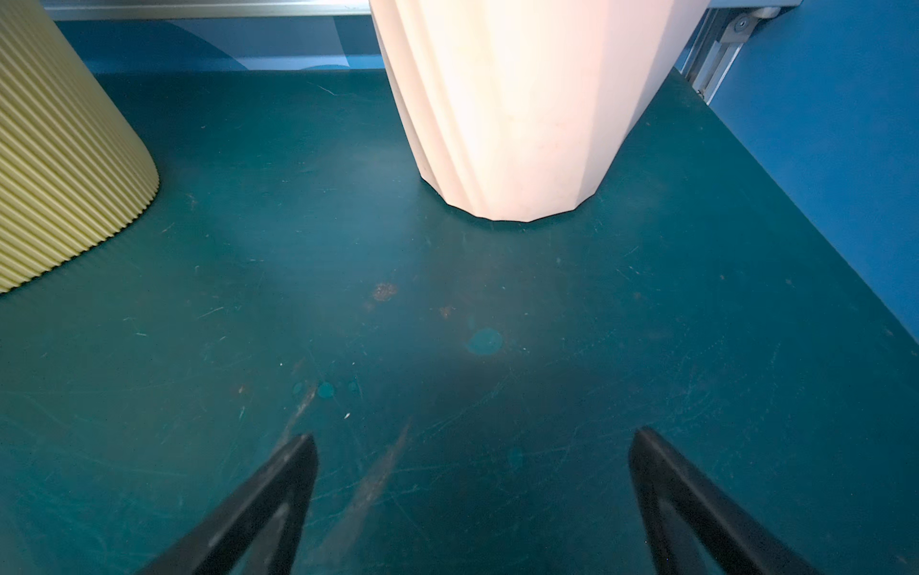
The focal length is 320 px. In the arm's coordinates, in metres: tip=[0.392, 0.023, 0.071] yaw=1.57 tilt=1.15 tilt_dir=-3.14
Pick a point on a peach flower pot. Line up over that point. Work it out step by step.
Peach flower pot: at (517, 109)
Where the gripper would land: (459, 478)
Error right in the image ≈ 0.028 m
Error up in the image ≈ 0.128 m
Image right, in the arm's axes = (cos(yaw), sin(yaw)) = (cos(1.57), sin(1.57)) = (0.001, 1.000)
Image up, in the arm's axes = (-sin(yaw), cos(yaw)) = (-1.000, 0.001)
Move = error right * image right + error up * image up = 0.028 * (0.001, 1.000) + 0.128 * (-1.000, 0.001) = (-0.128, 0.028) m
Goal = tip + move = (0.392, 0.023) + (-0.128, 0.028) = (0.264, 0.051) m
Distance to move = sqrt((-0.128)^2 + 0.028^2) = 0.131 m
Lined up to begin with (within 0.02 m)? 0.131 >= 0.02, so no
